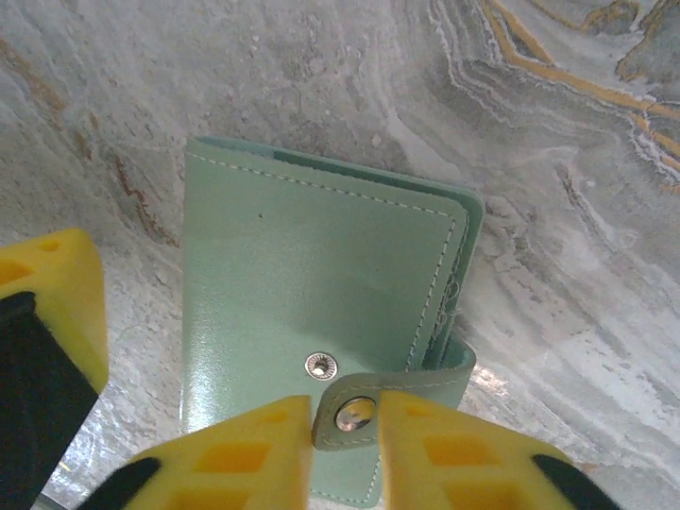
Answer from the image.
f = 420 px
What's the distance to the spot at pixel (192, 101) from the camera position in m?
0.118
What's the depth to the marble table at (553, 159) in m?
0.099
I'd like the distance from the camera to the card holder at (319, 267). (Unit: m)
0.105
